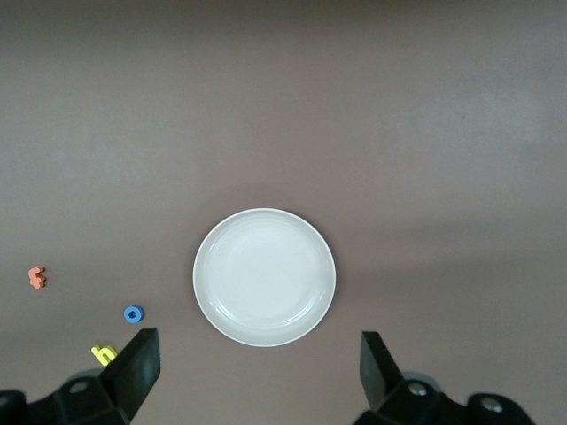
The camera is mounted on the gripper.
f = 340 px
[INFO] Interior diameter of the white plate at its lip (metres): 0.189 m
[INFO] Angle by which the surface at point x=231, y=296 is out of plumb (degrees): 88 degrees
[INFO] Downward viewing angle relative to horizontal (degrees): 84 degrees
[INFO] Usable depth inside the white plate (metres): 0.016 m
